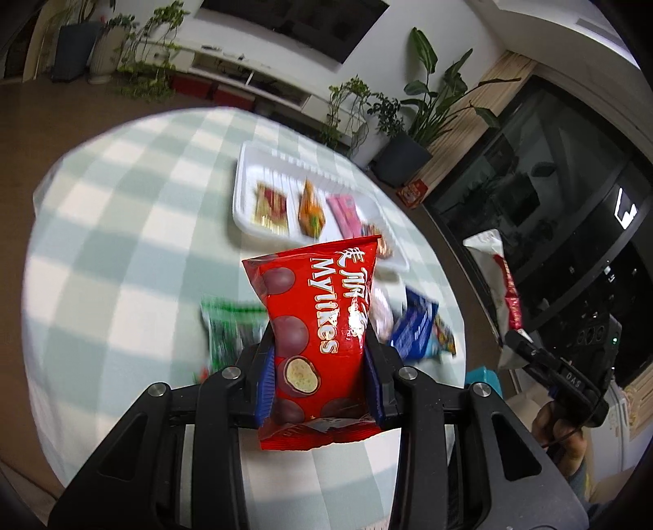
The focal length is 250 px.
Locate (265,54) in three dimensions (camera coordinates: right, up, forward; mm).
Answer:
(-430, 1701, 1520)

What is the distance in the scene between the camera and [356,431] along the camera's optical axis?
0.101 m

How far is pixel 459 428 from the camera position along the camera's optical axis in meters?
0.061

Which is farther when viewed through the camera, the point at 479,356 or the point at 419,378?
the point at 479,356

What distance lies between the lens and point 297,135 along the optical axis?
0.546 m

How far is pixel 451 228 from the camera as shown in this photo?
266.8 centimetres

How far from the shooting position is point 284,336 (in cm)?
9.9

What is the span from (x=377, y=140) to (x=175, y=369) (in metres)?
2.381

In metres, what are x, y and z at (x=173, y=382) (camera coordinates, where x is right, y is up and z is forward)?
(-0.102, -0.085, 0.141)

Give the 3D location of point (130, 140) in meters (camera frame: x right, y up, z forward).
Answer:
(-0.264, 0.170, 0.249)

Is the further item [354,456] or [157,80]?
[157,80]

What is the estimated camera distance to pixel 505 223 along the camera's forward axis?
2227mm

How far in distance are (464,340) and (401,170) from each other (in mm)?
2167

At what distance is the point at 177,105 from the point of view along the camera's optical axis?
129.9 cm

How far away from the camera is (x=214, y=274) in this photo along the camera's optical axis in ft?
0.713

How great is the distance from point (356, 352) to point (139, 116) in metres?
1.674

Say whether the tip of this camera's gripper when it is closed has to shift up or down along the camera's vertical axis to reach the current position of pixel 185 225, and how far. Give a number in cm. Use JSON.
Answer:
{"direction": "up", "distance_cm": 7.2}

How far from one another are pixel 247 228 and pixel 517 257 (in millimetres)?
2907

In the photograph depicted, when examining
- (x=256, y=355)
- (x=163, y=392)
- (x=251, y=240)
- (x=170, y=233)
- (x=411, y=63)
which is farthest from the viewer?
(x=411, y=63)

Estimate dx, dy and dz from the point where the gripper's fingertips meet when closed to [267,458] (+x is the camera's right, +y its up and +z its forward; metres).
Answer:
(-0.036, -0.106, 0.007)

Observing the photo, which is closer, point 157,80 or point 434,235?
point 157,80

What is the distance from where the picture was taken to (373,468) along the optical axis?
0.164 m

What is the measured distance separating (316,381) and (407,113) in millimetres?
2639

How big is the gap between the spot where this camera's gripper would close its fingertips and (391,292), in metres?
0.246

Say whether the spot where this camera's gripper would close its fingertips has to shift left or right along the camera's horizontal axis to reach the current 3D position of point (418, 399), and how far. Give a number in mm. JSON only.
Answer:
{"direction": "right", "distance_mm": 31}

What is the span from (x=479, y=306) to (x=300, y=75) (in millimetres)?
2607

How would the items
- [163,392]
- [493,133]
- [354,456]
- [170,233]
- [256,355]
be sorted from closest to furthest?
1. [163,392]
2. [256,355]
3. [354,456]
4. [170,233]
5. [493,133]
